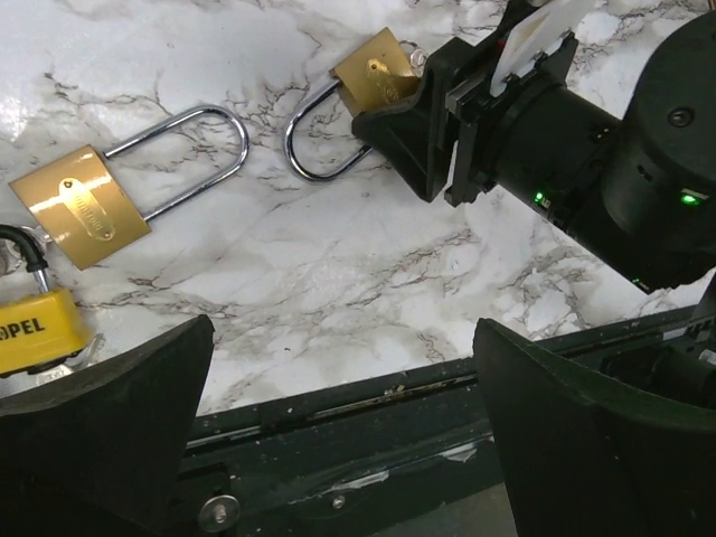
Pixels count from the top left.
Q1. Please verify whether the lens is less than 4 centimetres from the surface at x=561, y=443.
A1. No

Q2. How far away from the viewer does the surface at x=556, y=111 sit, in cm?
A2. The camera is 20.6 centimetres from the surface at x=556, y=111.

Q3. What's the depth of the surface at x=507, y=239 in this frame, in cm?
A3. About 39.3 centimetres.

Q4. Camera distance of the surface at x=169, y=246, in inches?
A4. I'd say 10.9 inches.

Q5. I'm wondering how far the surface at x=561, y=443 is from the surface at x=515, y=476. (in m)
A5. Just about 0.030 metres.

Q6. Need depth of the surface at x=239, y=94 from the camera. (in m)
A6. The surface at x=239, y=94 sits about 0.275 metres away.

